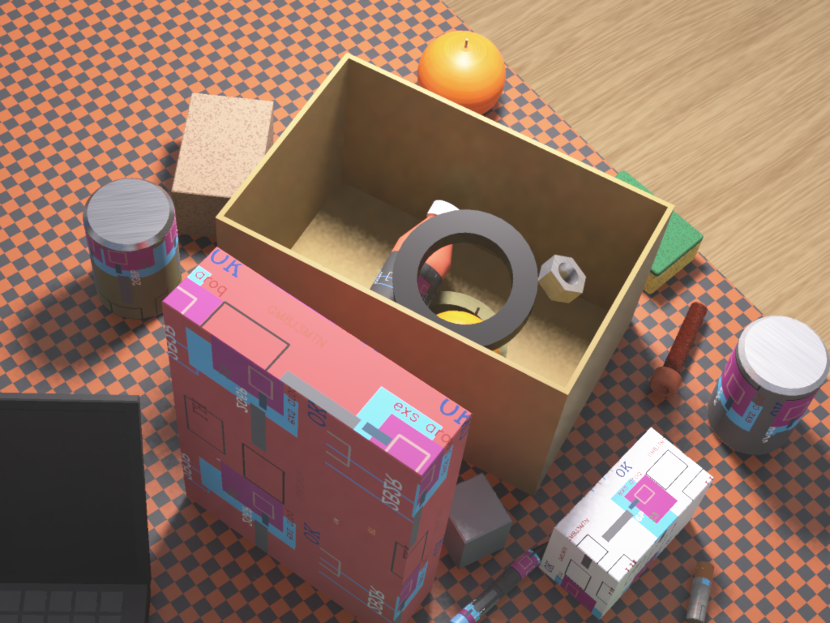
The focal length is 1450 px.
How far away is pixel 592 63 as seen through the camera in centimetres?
248.6

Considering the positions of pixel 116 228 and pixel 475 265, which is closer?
pixel 116 228

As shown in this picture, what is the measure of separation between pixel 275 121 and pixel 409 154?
0.593 feet

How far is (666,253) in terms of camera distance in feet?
4.226

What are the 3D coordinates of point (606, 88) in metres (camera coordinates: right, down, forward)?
(0.325, -0.377, 2.458)

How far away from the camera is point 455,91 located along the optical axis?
1342 millimetres

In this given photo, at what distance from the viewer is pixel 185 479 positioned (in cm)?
113.8

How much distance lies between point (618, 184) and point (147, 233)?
0.379 m

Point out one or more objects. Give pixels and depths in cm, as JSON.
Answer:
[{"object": "bolt", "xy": [678, 353], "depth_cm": 125.0}, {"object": "box", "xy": [310, 440], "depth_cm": 93.4}]

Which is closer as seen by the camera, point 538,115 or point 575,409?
point 575,409

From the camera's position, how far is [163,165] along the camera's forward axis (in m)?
1.341

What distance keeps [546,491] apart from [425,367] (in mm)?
162

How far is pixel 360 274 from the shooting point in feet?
4.230

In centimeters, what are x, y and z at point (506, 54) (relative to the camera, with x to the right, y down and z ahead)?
(15.6, -43.9, 248.2)

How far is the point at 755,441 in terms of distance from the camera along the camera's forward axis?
120.2 cm

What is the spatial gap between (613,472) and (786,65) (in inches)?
62.46

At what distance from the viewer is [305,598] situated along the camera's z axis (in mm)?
1125
